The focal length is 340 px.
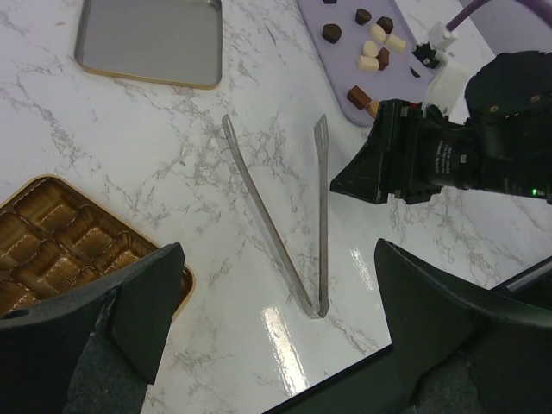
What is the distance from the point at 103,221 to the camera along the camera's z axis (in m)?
0.332

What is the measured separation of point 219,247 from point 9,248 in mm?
201

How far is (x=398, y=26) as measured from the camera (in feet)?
2.140

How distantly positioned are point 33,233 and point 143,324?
293mm

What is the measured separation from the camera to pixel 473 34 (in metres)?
0.734

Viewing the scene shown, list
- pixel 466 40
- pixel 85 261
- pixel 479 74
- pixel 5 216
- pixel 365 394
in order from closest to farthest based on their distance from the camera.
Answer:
pixel 479 74 < pixel 5 216 < pixel 85 261 < pixel 365 394 < pixel 466 40

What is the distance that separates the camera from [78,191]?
31.5cm

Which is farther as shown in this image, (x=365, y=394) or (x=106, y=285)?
(x=365, y=394)

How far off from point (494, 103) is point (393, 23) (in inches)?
21.01

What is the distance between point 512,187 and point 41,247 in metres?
0.405

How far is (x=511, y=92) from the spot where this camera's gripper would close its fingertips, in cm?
18.8

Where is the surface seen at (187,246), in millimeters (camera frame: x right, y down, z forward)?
(-106, 43, 383)

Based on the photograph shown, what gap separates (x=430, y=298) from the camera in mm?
94

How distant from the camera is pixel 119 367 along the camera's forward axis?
9.1 centimetres

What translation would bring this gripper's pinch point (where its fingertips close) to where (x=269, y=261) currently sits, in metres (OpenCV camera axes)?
(-0.012, 0.045, 0.256)

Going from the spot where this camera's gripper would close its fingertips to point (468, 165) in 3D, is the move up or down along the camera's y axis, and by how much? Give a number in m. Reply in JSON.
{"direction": "up", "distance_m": 0.056}

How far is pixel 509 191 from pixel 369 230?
206 mm

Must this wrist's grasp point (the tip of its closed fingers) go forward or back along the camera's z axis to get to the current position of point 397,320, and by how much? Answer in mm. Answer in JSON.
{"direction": "back", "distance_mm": 27}

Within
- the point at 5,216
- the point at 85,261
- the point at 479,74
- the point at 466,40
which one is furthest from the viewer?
the point at 466,40

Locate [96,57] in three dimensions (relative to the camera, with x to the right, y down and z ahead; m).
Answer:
(-0.241, -0.198, 0.436)

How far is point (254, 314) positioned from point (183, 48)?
38.1cm

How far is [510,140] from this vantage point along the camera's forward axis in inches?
9.01

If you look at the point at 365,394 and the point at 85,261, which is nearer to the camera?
the point at 85,261

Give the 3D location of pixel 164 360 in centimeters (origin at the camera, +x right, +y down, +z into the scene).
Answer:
(-11.7, 15.2, 33.5)

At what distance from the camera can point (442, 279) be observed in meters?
0.098

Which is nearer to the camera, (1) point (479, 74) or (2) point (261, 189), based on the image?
(1) point (479, 74)

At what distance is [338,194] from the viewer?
1.543ft
